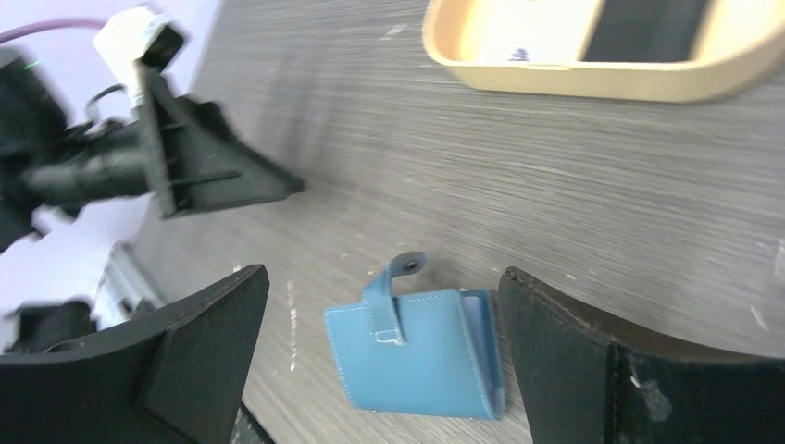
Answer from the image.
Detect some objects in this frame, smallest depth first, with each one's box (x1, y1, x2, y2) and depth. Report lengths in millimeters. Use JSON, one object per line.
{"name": "beige tray", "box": [423, 0, 785, 103], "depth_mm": 188}
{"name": "blue leather case", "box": [324, 253, 505, 420], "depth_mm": 227}

